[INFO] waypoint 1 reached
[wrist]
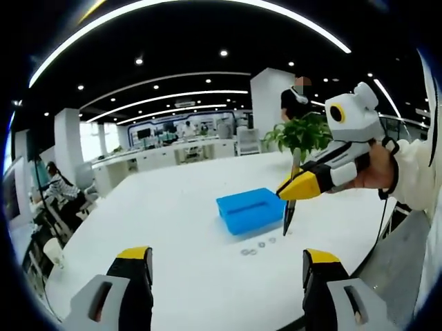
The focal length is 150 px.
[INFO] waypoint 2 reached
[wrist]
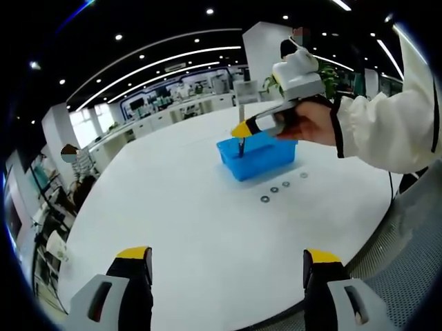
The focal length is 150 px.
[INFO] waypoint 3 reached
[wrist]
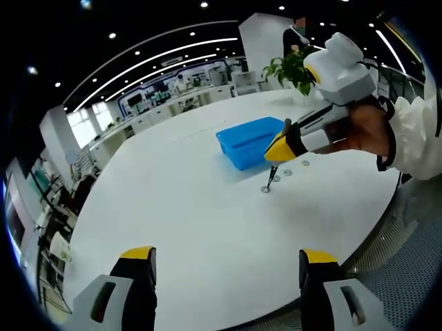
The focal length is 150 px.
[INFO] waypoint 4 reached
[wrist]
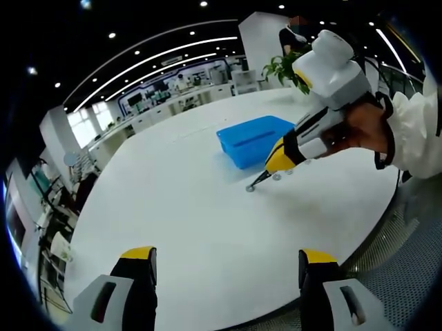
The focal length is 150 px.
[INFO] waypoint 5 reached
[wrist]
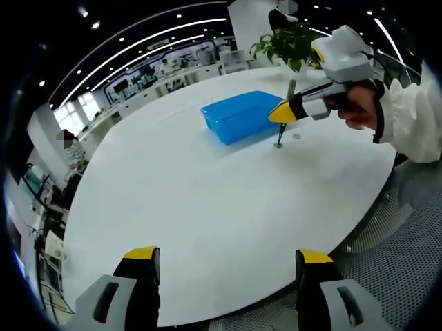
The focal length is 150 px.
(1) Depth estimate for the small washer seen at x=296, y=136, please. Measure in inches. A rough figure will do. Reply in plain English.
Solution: I'd say 10 inches.
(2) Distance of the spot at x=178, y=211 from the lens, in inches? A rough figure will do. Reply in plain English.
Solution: It's about 8 inches away.
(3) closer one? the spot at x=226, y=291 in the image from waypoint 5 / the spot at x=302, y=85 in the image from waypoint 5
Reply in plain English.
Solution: That's the spot at x=226, y=291 in the image from waypoint 5.
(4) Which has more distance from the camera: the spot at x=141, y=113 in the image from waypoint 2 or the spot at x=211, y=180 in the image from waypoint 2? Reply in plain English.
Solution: The spot at x=141, y=113 in the image from waypoint 2 is further.
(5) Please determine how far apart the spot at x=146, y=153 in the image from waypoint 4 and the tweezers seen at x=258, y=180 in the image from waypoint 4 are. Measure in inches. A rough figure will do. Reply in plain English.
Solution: It's about 19 inches.
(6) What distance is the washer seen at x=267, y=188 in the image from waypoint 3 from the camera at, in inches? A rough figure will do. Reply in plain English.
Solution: 10 inches, roughly.
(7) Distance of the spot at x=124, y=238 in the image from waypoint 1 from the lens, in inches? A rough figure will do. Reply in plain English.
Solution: 12 inches from the camera.
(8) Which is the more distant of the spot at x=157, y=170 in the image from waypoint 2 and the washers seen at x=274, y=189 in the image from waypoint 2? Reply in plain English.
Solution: Looks like the spot at x=157, y=170 in the image from waypoint 2.
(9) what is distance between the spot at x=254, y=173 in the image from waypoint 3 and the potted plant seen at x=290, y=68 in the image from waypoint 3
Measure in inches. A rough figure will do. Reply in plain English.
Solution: The distance is about 24 inches.
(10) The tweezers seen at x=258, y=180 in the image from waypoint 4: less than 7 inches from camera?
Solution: no
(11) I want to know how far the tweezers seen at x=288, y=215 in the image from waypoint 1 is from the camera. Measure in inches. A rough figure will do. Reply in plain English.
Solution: That's 7 inches.
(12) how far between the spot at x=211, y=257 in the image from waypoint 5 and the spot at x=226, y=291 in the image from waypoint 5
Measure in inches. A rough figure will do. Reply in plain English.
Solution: Estimated: 2 inches.
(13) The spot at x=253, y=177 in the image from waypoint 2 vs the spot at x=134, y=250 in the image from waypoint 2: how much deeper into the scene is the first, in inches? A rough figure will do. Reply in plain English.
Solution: By about 9 inches.
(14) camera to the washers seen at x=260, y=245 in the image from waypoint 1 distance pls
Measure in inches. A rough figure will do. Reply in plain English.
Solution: That's 12 inches.
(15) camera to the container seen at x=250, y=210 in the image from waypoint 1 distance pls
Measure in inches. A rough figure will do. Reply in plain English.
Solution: 17 inches or so.
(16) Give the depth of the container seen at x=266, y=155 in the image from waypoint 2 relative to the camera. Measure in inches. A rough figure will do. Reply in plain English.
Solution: It's about 11 inches away.
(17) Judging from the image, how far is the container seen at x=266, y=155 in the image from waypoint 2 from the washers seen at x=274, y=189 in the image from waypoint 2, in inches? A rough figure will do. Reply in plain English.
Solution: Close to 3 inches.
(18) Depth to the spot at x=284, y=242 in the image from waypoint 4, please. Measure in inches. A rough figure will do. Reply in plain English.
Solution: Looks like 7 inches.
